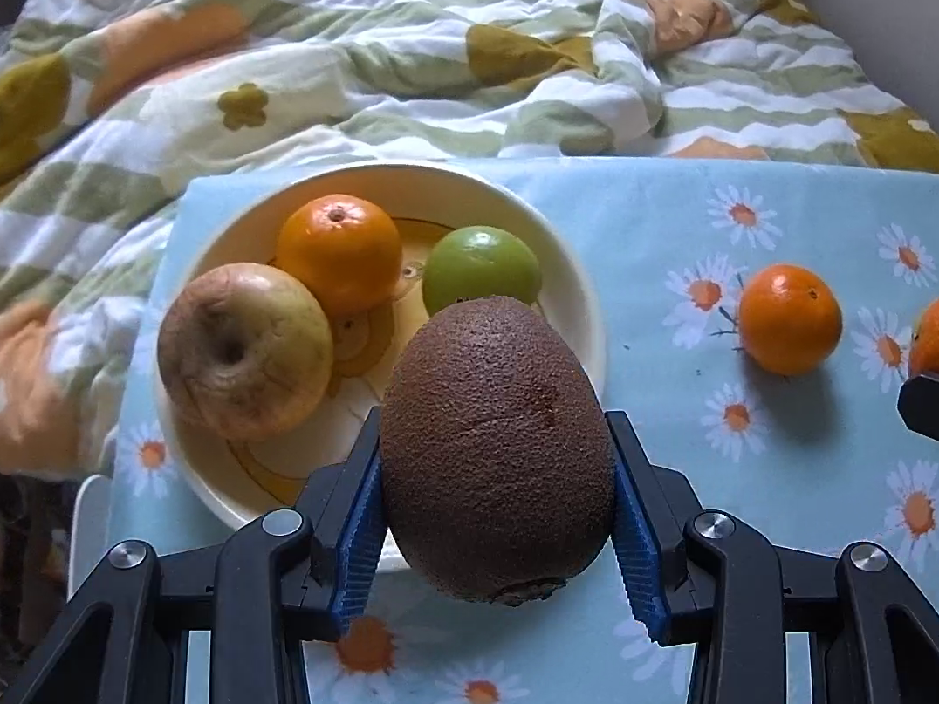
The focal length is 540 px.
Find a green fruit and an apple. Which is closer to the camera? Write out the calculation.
Green fruit: at (482, 269), depth ≈ 21.7 cm
Apple: at (245, 362), depth ≈ 17.9 cm
Comparison: 17.9 < 21.7
Closer to the camera: apple
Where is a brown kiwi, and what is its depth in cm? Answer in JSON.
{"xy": [498, 449], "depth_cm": 9.0}
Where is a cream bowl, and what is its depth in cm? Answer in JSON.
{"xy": [581, 310], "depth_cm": 23.4}
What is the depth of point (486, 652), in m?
0.178
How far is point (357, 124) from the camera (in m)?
0.613
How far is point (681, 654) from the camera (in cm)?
17.7
